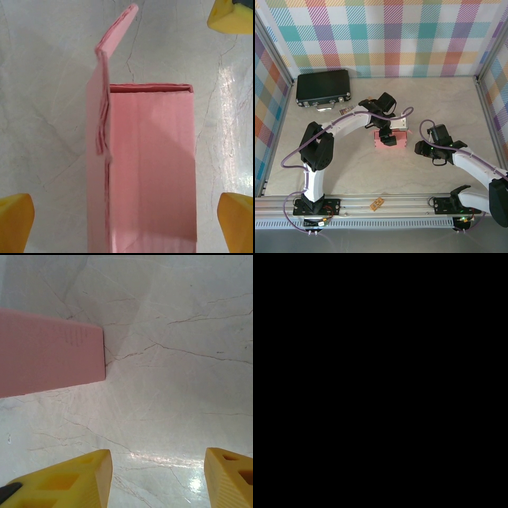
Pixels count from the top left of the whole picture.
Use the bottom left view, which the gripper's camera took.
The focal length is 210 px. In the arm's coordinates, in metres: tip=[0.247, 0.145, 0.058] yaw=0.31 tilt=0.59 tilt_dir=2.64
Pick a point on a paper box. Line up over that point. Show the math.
Paper box: pixel (40, 352)
Spot straight below the gripper: (187, 432)
Error right in the picture ≈ -0.064 m
Error up in the picture ≈ 0.051 m
Picture right, in the arm's axes = (cos(yaw), sin(yaw)) = (cos(0.31), sin(0.31)) = (0.952, 0.305)
Picture up, in the arm's axes = (-sin(yaw), cos(yaw)) = (-0.305, 0.952)
Move = error right × picture right + error up × picture up = -0.064 × (0.952, 0.305) + 0.051 × (-0.305, 0.952) = (-0.076, 0.029) m
Goal = tip + move = (0.247, 0.145) + (-0.076, 0.029) = (0.171, 0.174) m
Length of the move = √((-0.076)² + 0.029²) = 0.081 m
Lined up to begin with (within 0.02 m)? 0.081 ≥ 0.02, so no
